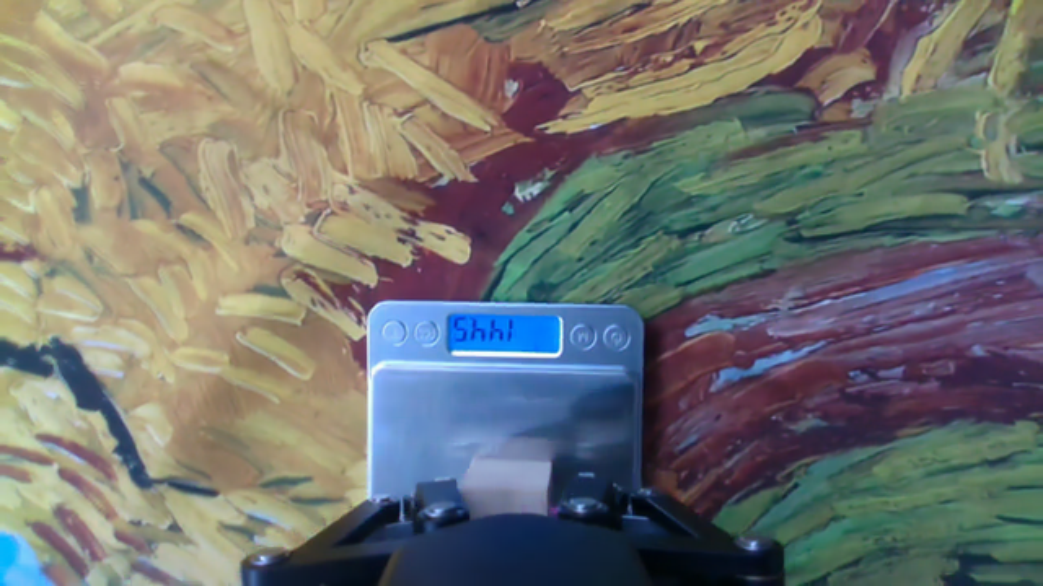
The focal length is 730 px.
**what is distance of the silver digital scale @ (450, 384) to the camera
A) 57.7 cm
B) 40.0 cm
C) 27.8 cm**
C

